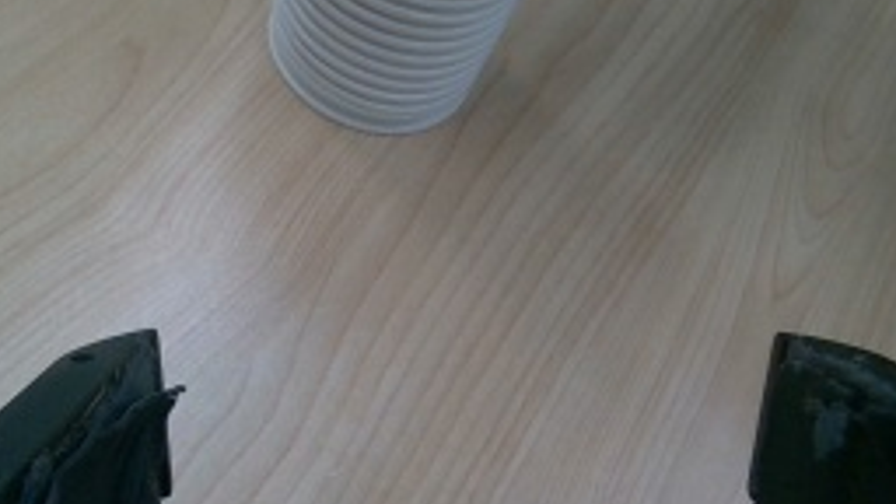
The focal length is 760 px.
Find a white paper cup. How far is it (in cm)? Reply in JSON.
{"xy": [393, 12], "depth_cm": 20.6}
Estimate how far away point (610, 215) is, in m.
0.263
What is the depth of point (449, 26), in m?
0.210
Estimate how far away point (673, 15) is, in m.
0.311
